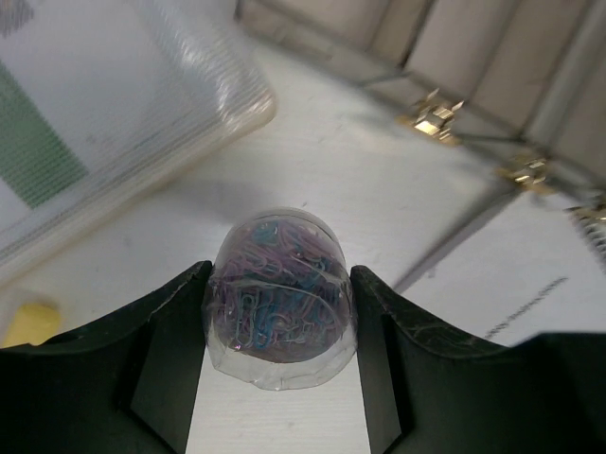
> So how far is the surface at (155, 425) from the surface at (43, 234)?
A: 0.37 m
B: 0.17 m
B
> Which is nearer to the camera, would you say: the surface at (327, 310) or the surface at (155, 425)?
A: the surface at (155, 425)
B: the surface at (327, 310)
A
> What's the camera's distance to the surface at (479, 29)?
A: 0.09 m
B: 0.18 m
B
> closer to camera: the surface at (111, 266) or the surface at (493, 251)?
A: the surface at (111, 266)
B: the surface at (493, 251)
A
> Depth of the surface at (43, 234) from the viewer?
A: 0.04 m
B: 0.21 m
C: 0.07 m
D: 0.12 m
B
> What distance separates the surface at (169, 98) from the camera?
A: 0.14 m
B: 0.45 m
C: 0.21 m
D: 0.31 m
C
